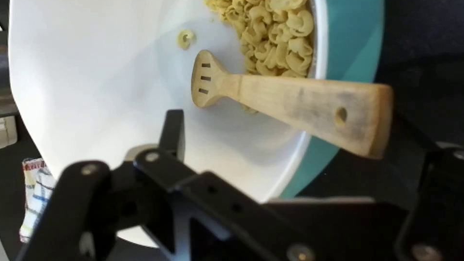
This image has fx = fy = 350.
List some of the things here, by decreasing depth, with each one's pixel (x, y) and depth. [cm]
- checkered cloth towel: [39, 184], 61.2 cm
- yellow pasta: [184, 38], 40.2 cm
- wooden slotted spatula: [355, 118], 13.1 cm

